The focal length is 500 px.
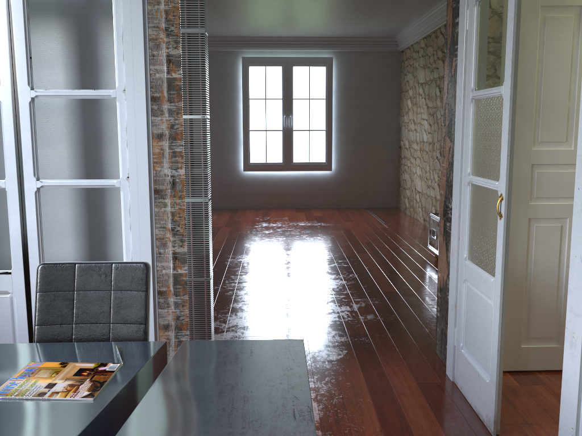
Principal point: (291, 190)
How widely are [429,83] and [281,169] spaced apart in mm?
2979

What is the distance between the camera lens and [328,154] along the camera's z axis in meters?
8.91

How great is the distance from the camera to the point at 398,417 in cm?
250

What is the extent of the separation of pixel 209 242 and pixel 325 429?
1056 mm

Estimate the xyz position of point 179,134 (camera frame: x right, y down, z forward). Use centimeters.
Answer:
(-53, -27, 242)

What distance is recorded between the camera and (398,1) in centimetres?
625

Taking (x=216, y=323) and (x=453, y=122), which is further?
(x=216, y=323)

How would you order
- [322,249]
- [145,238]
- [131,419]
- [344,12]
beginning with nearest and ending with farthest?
[131,419] → [145,238] → [322,249] → [344,12]

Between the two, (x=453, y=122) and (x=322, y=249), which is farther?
(x=322, y=249)

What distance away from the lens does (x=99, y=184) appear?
2.45m

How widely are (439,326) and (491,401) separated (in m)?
0.80

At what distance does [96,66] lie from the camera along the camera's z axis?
8.93 feet

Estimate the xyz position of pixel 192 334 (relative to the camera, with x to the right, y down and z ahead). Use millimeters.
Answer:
(-491, 725, 2518)

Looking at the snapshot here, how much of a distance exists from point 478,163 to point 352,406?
4.60 ft

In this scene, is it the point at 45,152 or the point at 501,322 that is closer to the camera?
the point at 501,322

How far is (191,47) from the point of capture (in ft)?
7.69

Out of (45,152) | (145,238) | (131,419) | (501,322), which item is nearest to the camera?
(131,419)

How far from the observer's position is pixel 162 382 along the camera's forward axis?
5.03 ft

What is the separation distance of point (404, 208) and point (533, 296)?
588cm

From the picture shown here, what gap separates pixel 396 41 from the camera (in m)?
8.73

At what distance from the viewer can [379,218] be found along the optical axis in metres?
8.13

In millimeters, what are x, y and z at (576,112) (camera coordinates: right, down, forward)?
(1575, -430, 2781)

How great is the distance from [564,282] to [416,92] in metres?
5.45
